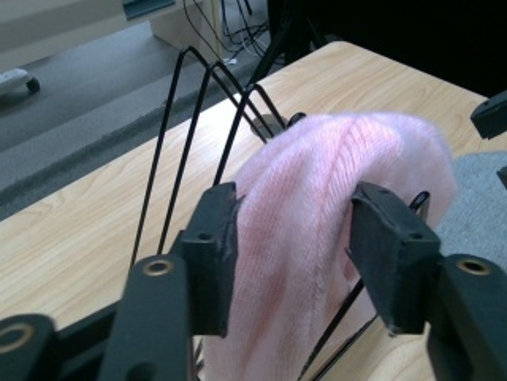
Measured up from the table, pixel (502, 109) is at 145 mm.
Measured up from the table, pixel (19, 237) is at 0 mm.
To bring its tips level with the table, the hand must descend 180 mm.
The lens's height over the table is 271 mm.
